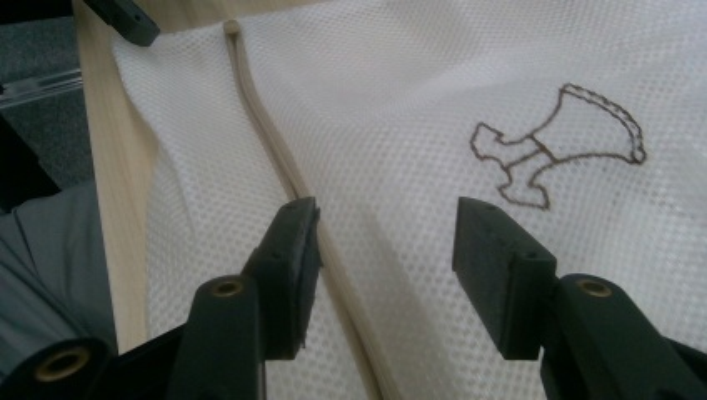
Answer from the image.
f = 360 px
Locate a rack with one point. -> no rack visible
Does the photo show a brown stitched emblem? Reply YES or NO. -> YES
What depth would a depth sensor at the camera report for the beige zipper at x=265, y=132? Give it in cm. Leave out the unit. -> 20.3
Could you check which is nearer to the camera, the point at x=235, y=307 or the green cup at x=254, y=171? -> no green cup in view
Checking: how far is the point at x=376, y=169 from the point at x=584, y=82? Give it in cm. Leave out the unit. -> 14.6
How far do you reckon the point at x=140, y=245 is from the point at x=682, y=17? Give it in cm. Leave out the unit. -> 36.2
